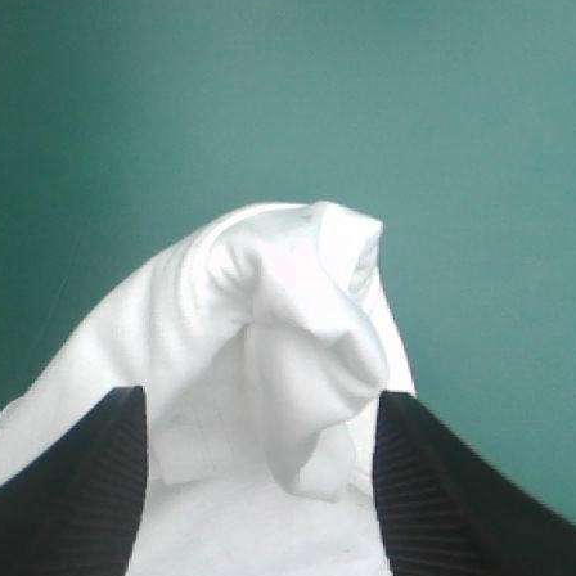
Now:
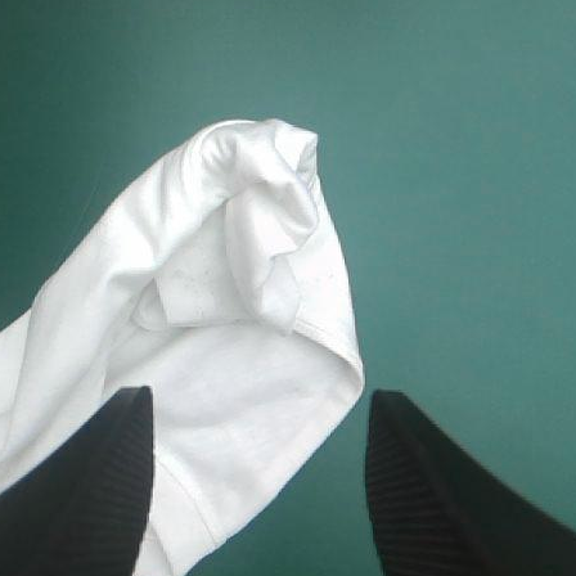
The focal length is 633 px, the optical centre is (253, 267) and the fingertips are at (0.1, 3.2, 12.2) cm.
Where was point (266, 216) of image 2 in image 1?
[308, 366]
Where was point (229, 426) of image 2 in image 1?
out of view
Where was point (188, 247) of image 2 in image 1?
[191, 386]
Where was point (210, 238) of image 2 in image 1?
[224, 371]
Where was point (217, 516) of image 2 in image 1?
out of view
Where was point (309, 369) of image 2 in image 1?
[365, 524]
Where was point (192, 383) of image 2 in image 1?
[202, 549]
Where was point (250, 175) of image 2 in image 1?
[283, 316]
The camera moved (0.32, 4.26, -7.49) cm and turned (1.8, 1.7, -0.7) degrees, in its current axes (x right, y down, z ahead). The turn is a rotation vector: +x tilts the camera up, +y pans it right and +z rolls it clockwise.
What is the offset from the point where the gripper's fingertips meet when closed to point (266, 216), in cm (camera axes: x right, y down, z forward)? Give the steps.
Same point in image 1: (308, 366)
Lens distortion: small
With the camera's turn undone = (308, 366) rotated by (-1.8, -1.7, 0.7) degrees = (288, 387)
Parallax in y = 387 - 216 = 171 px
Pixels from centre = 387 - 267 = 120 px
Depth = (focal length × move down - pixels from centre × move ahead) / parallax = (633 × 4.26 - 120 × (-7.49)) / 171 = (2696.58 - (-898.8)) / 171 = 3595.38 / 171 = 21.0 cm
Right of the camera = (x - centre x) × depth / focal length = (266 - 253) × 21.0 / 633 = 0.4 cm
Down from the camera = (y - centre y) × depth / focal length = (216 - 267) × 21.0 / 633 = -1.7 cm
From the fingertips = (right, down, depth) - fingertips = (0.4, -1.7, 21.0) - (0.1, 3.2, 12.2) = (0.3, -4.9, 8.8) cm
Between the fingers? no
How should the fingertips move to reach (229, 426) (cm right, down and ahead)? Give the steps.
Same point in image 1: out of view, so can't triangulate
Estimated depth ≈ 26.7 cm
Right of the camera = (x - centre x) × depth / focal length = (229 - 253) × 26.7 / 633 = -1.0 cm
Down from the camera = (y - centre y) × depth / focal length = (426 - 267) × 26.7 / 633 = 6.7 cm
From the fingertips = (right, down, depth) - fingertips = (-1.0, 6.7, 26.7) - (0.1, 3.2, 12.2) = (-1.1, 3.5, 14.5) cm
Between the fingers? no
